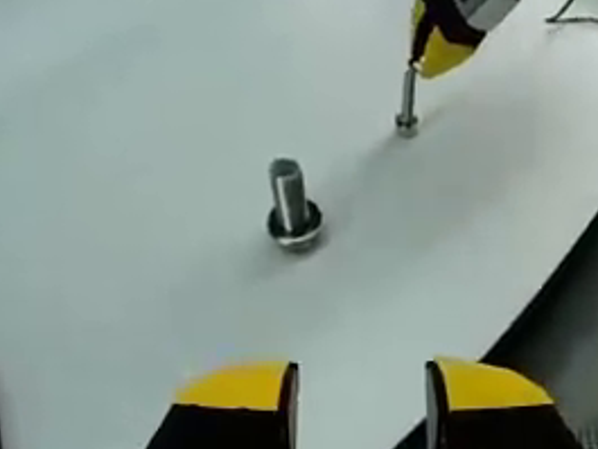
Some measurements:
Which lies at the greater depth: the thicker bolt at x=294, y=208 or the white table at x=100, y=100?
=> the white table
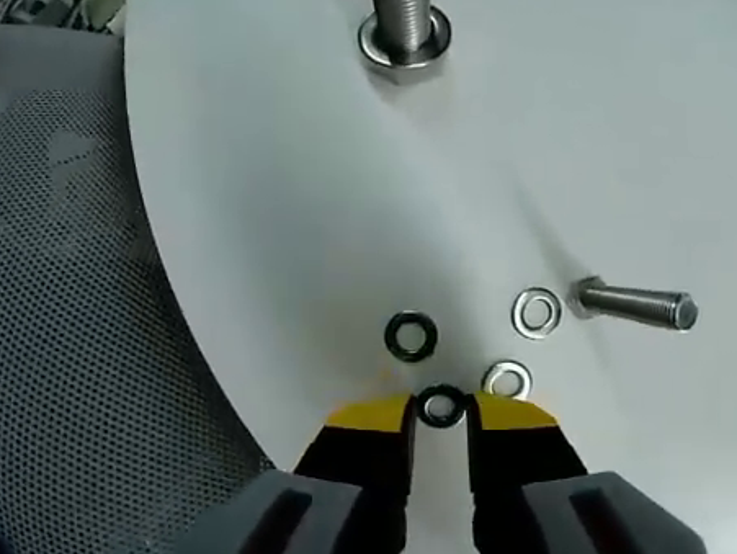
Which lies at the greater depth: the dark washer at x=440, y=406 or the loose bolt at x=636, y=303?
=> the dark washer
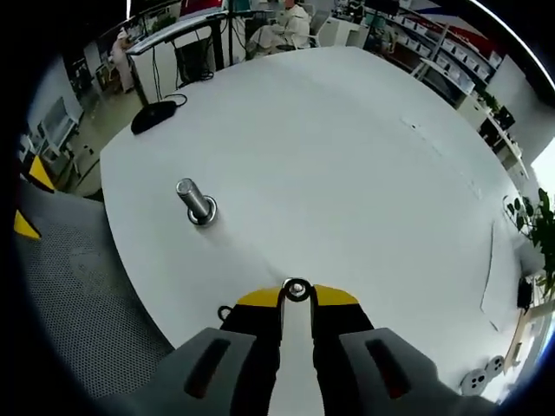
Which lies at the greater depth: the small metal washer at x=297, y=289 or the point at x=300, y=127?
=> the point at x=300, y=127
